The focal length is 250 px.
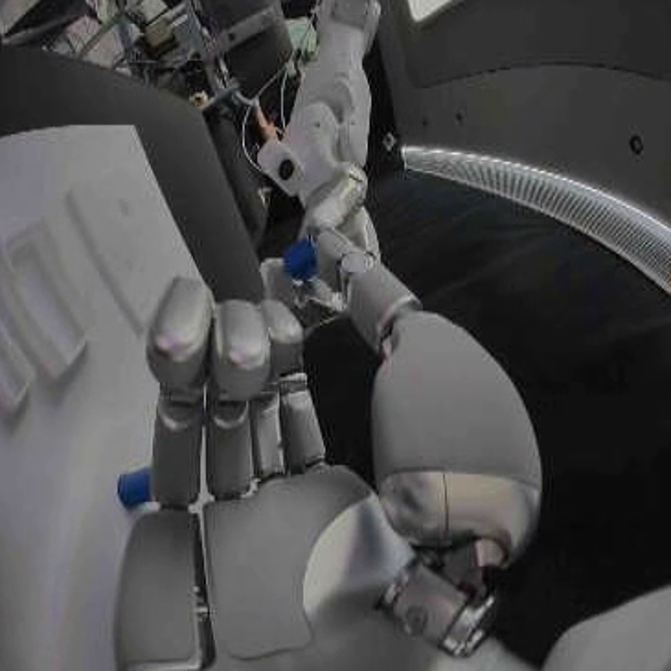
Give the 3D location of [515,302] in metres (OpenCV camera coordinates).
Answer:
(0.887, -0.123, 1.028)

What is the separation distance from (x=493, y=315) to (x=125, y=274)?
129.6cm

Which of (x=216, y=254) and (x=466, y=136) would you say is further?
(x=466, y=136)

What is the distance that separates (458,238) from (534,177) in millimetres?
619

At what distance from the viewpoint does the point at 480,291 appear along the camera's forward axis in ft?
3.81

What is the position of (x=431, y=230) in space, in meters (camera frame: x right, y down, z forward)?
(0.694, -0.602, 1.648)

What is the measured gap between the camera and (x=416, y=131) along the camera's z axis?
2.13 meters

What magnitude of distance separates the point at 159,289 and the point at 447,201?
2.12m

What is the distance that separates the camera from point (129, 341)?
0.16 meters

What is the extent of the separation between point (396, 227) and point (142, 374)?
1.95 metres

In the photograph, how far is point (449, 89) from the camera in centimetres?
144.5

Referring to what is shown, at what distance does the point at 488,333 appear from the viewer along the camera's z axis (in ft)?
3.34

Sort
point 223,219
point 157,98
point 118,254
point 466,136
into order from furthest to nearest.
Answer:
point 466,136 > point 223,219 > point 157,98 > point 118,254

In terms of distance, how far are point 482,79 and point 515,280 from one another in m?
1.13

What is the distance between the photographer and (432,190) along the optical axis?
1996 mm

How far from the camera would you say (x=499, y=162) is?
53.68 inches

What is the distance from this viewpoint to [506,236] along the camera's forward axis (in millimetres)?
1293

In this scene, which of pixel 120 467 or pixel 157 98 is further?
pixel 157 98

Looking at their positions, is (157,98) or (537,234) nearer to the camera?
(157,98)

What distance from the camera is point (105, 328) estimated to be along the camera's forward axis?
0.439 feet

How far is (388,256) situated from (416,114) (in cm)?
140.6

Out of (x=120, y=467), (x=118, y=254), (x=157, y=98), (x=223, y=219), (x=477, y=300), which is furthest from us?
(x=477, y=300)

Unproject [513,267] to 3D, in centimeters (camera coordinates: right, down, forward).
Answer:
(98.8, -29.2, 114.3)
